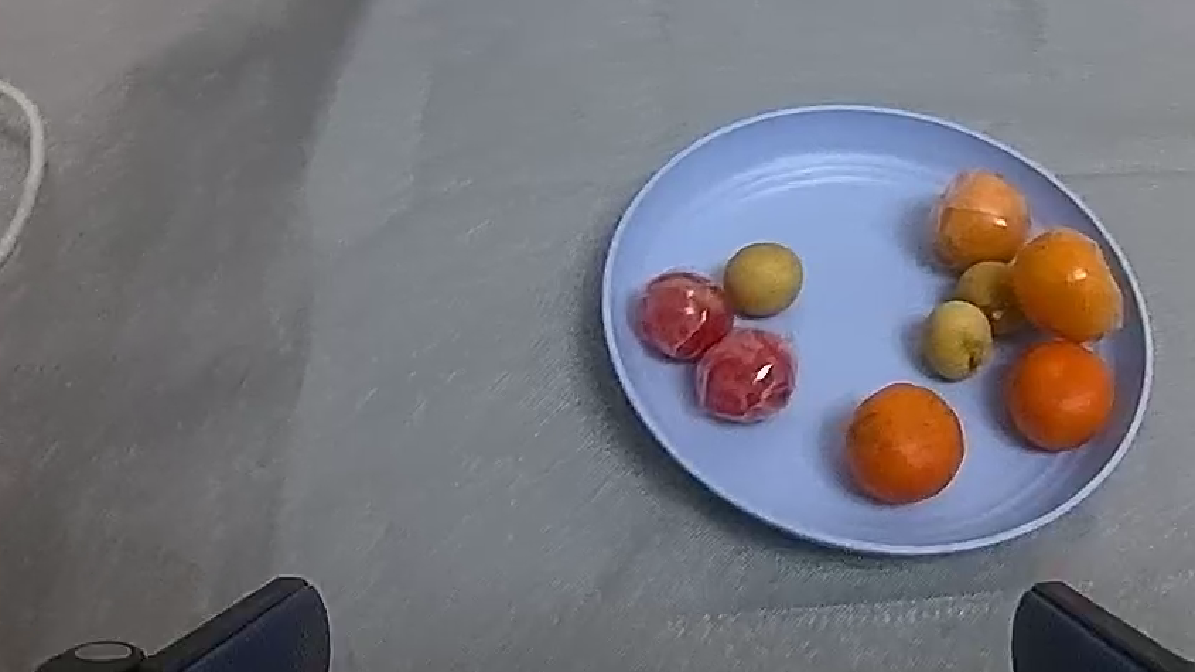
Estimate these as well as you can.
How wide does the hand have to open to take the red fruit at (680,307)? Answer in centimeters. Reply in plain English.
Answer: The estimated width of the red fruit at (680,307) is 3 cm.
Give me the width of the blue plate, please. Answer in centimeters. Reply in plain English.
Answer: Measured across, the blue plate comes to 20 cm.
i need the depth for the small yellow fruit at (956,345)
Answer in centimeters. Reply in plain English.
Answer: From where the picture was taken, the small yellow fruit at (956,345) is about 37 cm away.
